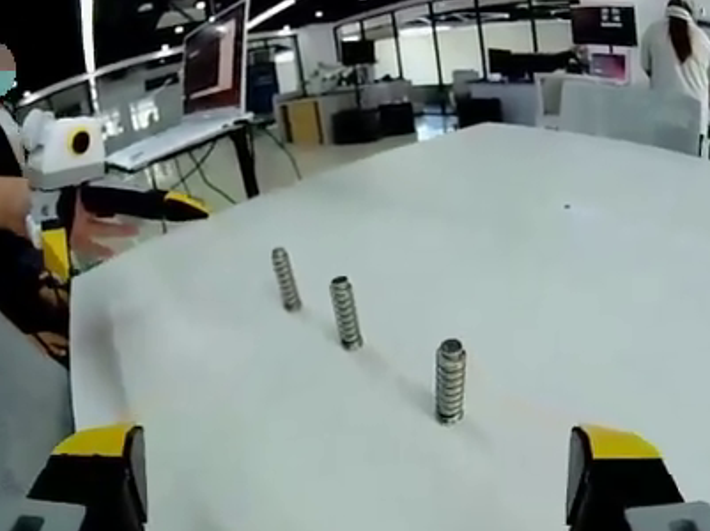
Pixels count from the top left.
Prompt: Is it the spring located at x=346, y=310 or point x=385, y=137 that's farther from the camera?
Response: Probably point x=385, y=137.

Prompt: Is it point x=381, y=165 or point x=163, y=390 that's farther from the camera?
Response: Probably point x=381, y=165.

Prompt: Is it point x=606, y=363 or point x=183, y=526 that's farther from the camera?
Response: Probably point x=606, y=363.

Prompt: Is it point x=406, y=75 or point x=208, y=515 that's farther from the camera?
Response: Probably point x=406, y=75.

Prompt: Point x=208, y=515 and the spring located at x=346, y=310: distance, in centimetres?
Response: Close to 16.7 centimeters.

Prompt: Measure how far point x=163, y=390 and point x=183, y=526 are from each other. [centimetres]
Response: Close to 12.9 centimeters.

